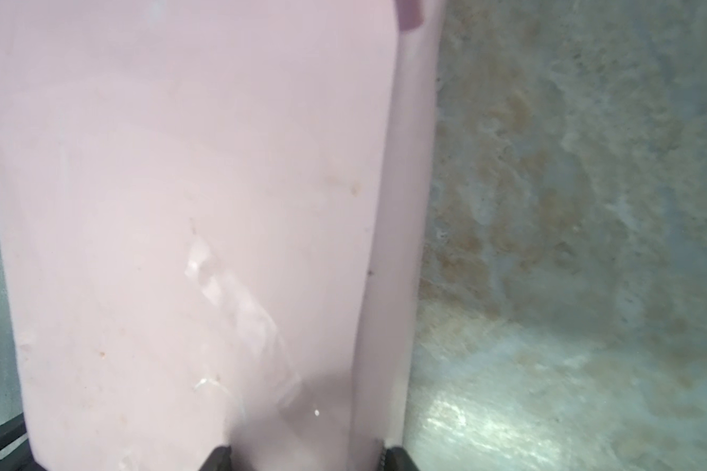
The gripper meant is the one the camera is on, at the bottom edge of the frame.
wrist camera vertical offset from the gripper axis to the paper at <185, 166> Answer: Up 7.0 cm.
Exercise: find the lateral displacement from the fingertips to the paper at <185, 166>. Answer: Left 2.5 cm.
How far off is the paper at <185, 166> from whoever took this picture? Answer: 7.7 cm.
